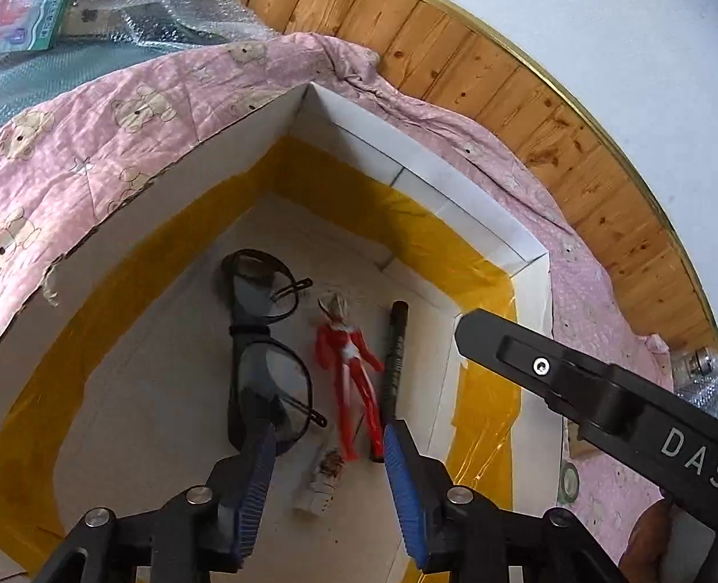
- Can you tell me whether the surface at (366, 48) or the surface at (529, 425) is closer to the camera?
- the surface at (529, 425)
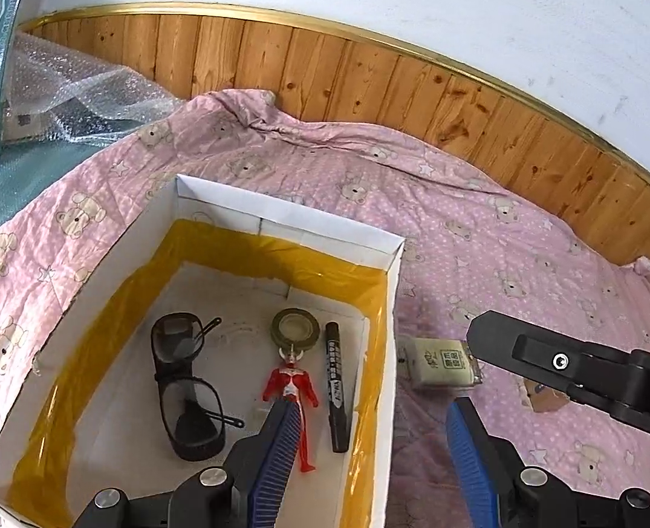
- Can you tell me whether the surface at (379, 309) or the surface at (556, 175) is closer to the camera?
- the surface at (379, 309)
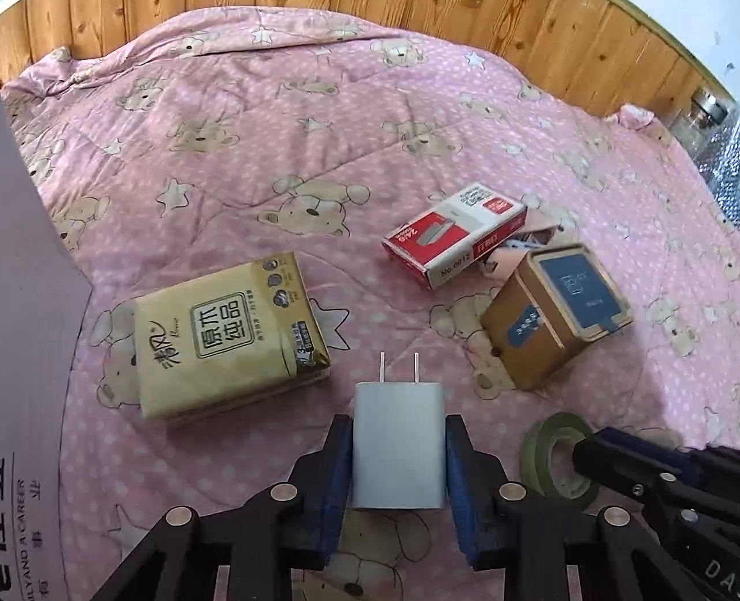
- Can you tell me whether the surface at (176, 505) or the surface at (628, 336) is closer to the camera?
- the surface at (176, 505)
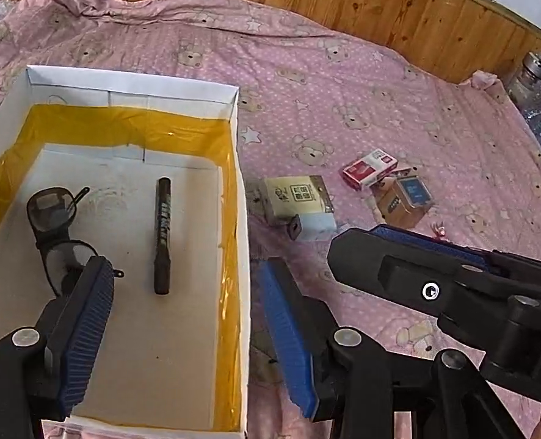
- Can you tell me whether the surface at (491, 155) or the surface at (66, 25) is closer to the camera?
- the surface at (66, 25)
